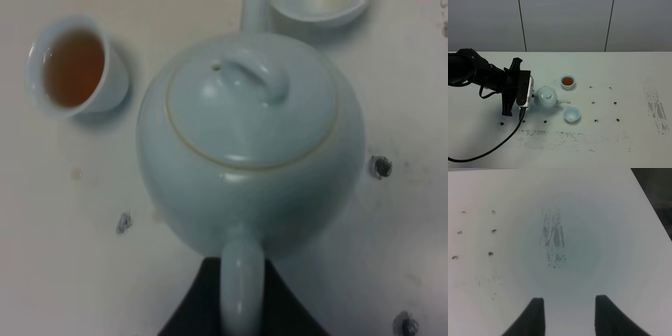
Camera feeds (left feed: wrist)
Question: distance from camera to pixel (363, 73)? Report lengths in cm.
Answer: About 20 centimetres

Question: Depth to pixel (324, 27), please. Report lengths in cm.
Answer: About 21 centimetres

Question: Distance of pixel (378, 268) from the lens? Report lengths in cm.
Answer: About 20 centimetres

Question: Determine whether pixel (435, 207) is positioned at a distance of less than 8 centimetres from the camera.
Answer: No

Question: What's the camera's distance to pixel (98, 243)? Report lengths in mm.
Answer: About 267 millimetres

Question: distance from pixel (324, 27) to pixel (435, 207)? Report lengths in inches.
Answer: About 4 inches

